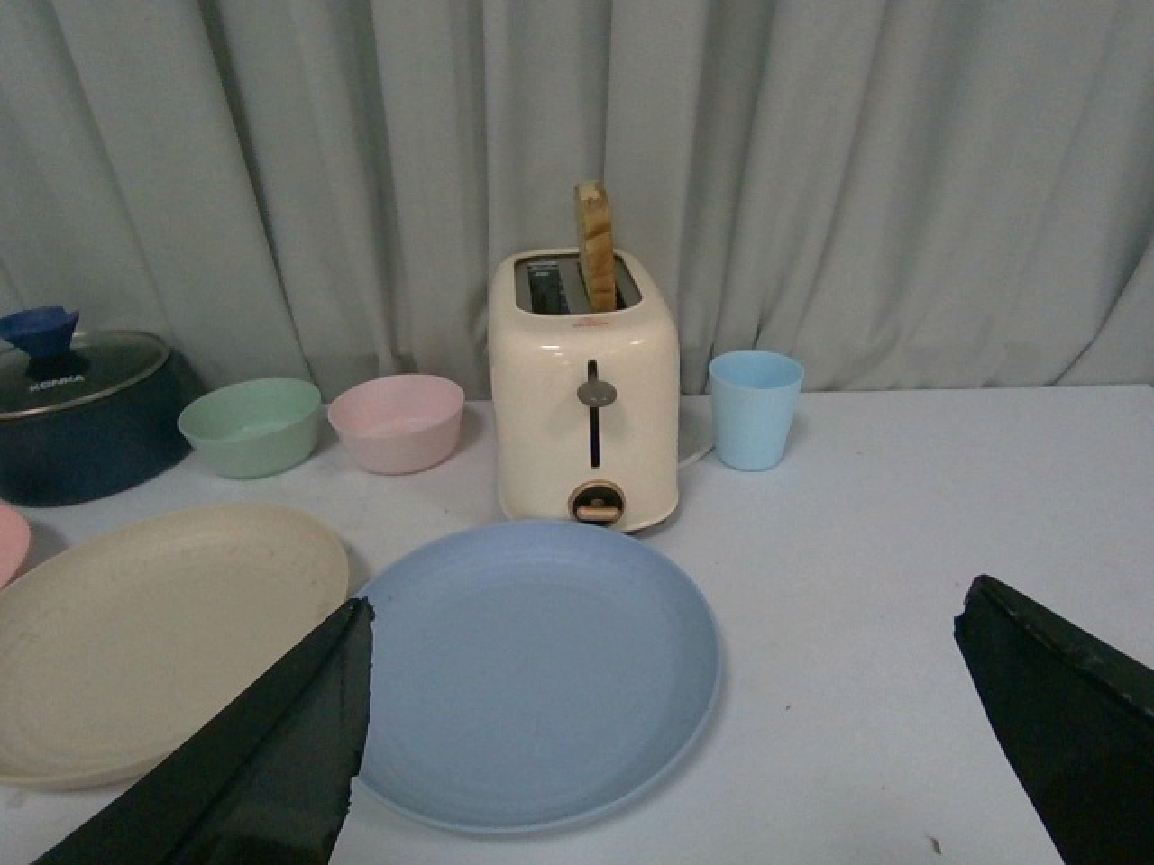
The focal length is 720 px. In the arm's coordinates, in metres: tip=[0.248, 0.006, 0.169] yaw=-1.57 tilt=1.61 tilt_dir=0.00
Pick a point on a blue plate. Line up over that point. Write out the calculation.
Blue plate: at (522, 669)
Where the gripper would land: below the picture
Offset right in the picture ≈ -0.049 m
Offset up in the picture ≈ 0.234 m
Picture right, in the arm's axes = (cos(yaw), sin(yaw)) = (cos(-1.57), sin(-1.57)) = (0.001, -1.000)
Picture up, in the arm's axes = (-sin(yaw), cos(yaw)) = (1.000, 0.001)
Move = offset right × picture right + offset up × picture up = -0.049 × (0.001, -1.000) + 0.234 × (1.000, 0.001) = (0.234, 0.049) m
New position = tip + move = (0.248, 0.006) + (0.234, 0.049) = (0.482, 0.055) m
Distance to move = √(0.234² + 0.049²) = 0.239 m
Lined up already (within 0.02 m)? 0.239 ≥ 0.02, so no
